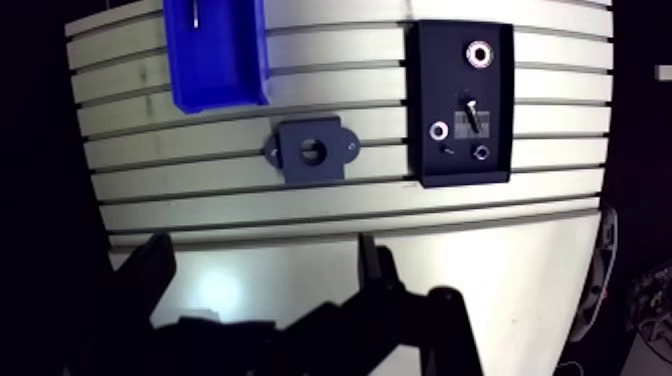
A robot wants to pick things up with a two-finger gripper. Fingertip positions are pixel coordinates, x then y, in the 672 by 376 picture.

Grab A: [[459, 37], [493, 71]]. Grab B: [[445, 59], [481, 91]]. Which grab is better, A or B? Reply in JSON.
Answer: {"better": "A", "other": "misses"}

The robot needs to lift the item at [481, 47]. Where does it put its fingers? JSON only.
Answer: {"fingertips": [[477, 32], [477, 77]]}

